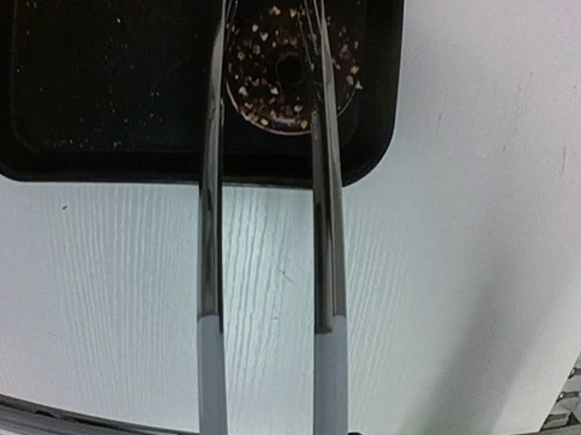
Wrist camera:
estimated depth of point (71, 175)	206 millimetres
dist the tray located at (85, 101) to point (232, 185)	103 millimetres
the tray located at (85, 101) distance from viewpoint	216 millimetres
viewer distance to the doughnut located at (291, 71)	191 millimetres
